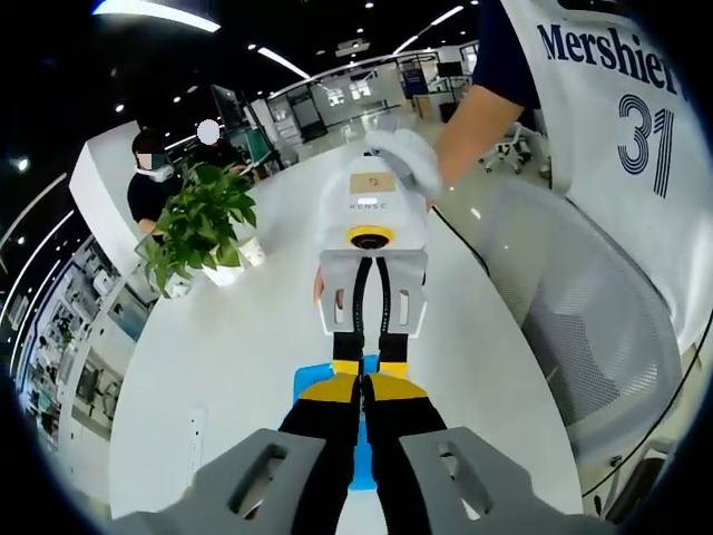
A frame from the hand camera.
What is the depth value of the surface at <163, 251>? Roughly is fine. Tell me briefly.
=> The distance from the camera to the surface at <163, 251> is 46 centimeters.
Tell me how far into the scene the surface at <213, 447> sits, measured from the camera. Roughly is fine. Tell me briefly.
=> Looking through the camera, the surface at <213, 447> is about 27 centimeters away.
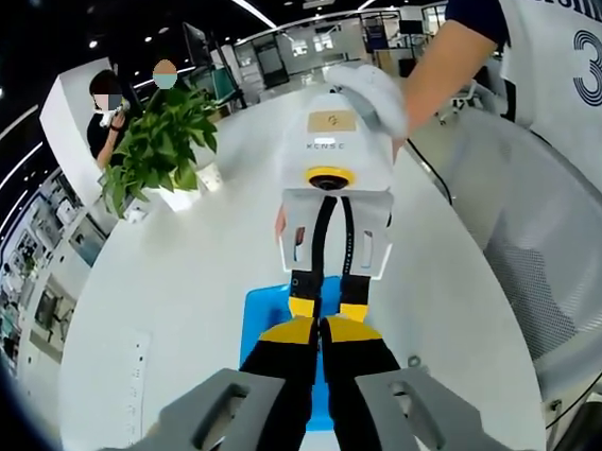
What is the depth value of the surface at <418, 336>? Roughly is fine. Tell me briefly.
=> The distance from the camera to the surface at <418, 336> is 21 centimeters.
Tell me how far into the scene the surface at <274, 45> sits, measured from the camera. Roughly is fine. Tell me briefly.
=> Looking through the camera, the surface at <274, 45> is about 408 centimeters away.
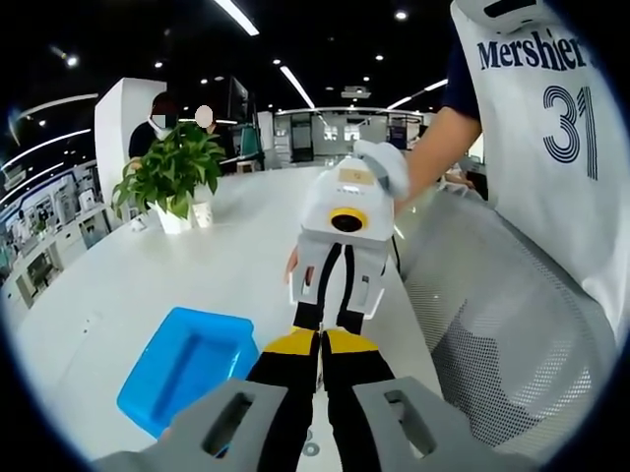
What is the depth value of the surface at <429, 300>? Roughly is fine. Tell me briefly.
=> The distance from the camera to the surface at <429, 300> is 28 centimeters.
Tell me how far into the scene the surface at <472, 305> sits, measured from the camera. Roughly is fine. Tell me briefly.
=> Looking through the camera, the surface at <472, 305> is about 21 centimeters away.
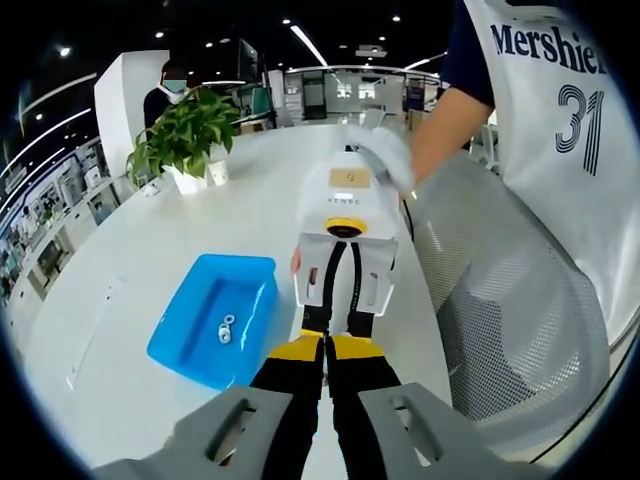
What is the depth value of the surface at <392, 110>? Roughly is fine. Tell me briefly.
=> The distance from the camera to the surface at <392, 110> is 447 centimeters.
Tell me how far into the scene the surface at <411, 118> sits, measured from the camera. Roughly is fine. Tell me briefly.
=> Looking through the camera, the surface at <411, 118> is about 426 centimeters away.
